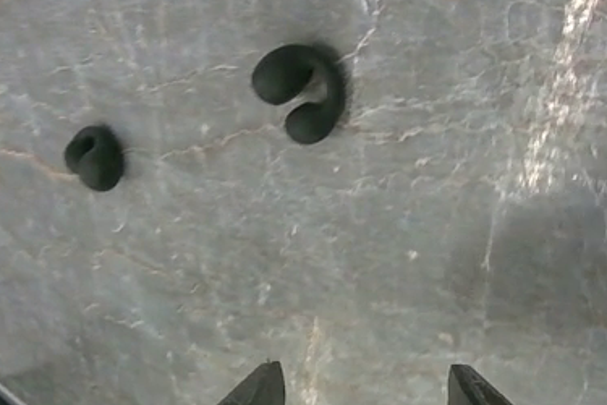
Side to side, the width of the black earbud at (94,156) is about 23 millimeters.
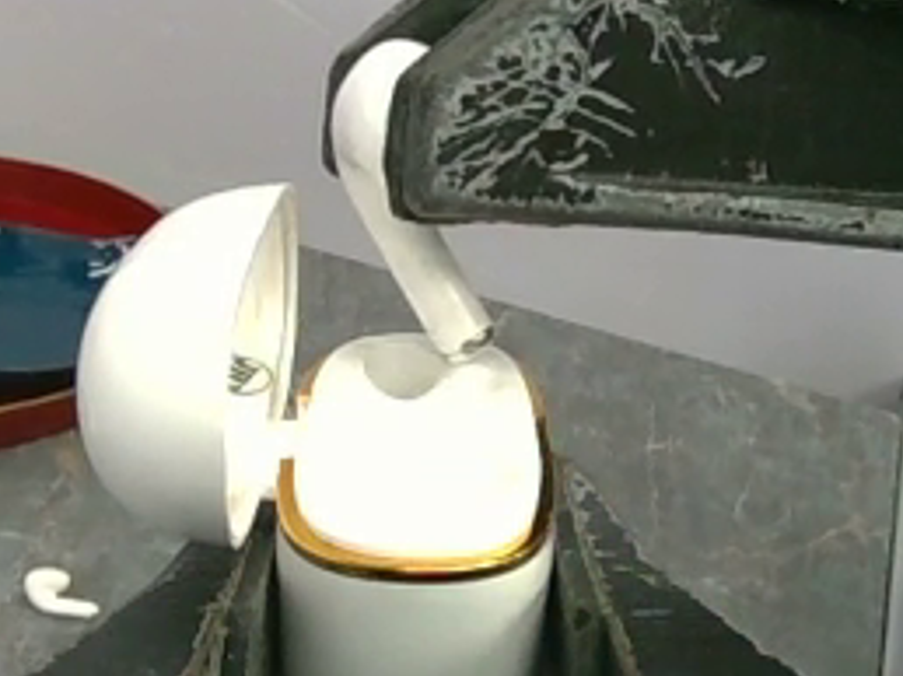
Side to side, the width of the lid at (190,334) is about 19 millimeters.
